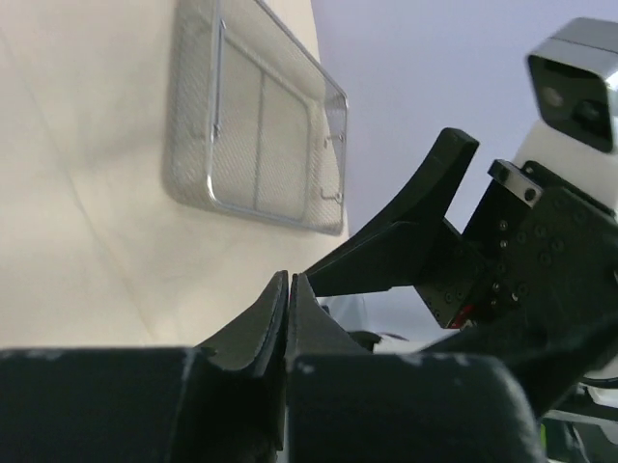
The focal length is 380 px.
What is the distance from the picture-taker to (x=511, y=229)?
7.48 inches

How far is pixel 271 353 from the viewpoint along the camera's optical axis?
75 millimetres

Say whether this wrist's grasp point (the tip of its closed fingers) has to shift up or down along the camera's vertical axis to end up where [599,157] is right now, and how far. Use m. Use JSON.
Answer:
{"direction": "up", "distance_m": 0.050}

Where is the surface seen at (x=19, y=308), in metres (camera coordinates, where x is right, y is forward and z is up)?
(-0.209, 0.273, -0.053)

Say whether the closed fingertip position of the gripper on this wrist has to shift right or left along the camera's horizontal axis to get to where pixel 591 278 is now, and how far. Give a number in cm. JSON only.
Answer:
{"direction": "right", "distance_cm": 10.6}

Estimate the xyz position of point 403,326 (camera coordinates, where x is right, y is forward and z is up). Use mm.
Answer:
(243, 960, -230)

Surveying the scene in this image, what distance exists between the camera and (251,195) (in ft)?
1.73

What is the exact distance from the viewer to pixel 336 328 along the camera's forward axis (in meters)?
0.09

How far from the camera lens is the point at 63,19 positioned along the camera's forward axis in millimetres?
300

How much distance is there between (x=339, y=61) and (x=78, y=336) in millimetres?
644

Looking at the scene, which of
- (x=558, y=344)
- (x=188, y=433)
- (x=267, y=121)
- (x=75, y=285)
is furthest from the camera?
(x=267, y=121)

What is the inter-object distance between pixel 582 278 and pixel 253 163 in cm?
44.8

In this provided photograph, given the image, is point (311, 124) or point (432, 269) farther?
point (311, 124)

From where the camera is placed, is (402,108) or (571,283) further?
(402,108)

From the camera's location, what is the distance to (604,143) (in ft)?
0.50

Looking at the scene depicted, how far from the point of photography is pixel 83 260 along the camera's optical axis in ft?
1.03

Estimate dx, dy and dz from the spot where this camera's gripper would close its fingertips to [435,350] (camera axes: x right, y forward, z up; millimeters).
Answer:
(56, 0, -28)

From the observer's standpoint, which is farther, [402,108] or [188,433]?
[402,108]

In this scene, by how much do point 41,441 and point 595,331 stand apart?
16.0 cm

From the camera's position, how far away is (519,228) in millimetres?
174

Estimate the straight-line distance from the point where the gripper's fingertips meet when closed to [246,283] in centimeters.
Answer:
38.0

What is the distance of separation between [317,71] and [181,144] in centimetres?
31.8

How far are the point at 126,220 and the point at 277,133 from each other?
11.85 inches

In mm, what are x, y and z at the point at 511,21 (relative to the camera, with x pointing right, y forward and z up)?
(324, 596, 340)

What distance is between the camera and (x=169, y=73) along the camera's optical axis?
39.6cm

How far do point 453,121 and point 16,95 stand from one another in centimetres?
65.1

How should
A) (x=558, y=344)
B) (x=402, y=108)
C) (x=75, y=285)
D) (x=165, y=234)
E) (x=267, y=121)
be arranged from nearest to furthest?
(x=558, y=344) → (x=75, y=285) → (x=165, y=234) → (x=267, y=121) → (x=402, y=108)
